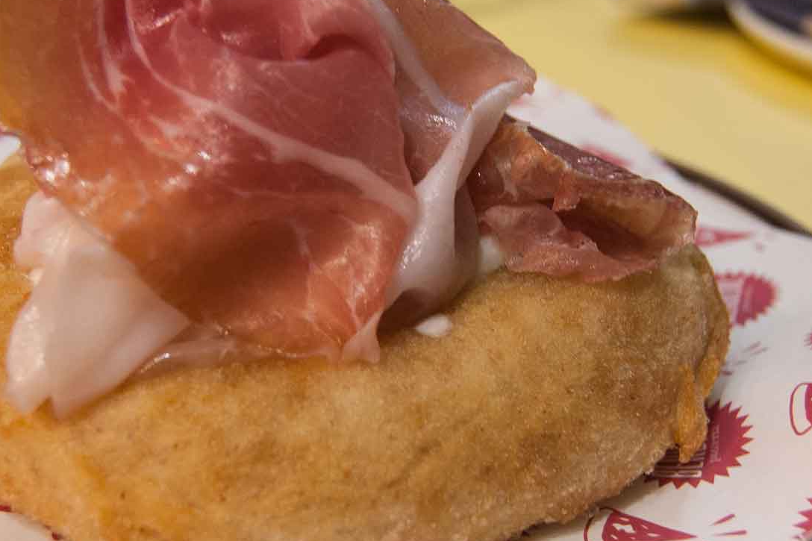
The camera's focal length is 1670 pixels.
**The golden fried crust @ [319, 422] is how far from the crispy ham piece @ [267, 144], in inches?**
1.8 in

